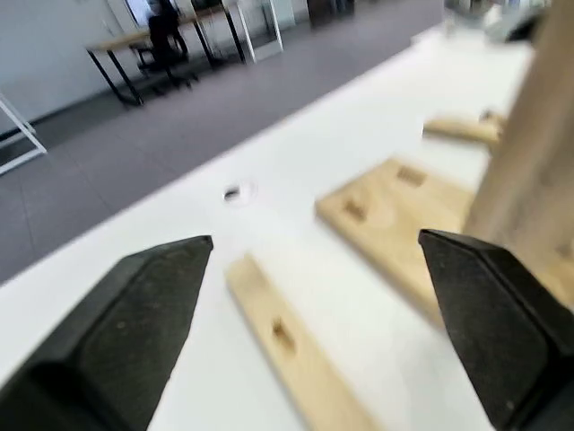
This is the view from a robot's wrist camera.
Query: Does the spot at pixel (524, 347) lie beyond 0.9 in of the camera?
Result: Yes.
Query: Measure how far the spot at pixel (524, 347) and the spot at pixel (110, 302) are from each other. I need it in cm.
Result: About 8.3 cm.
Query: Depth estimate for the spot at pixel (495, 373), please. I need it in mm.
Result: About 61 mm.
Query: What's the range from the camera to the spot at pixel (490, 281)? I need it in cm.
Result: About 6.2 cm.
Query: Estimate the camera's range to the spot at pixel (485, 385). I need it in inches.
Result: About 2.5 in.
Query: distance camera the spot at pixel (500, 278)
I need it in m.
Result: About 0.060 m.
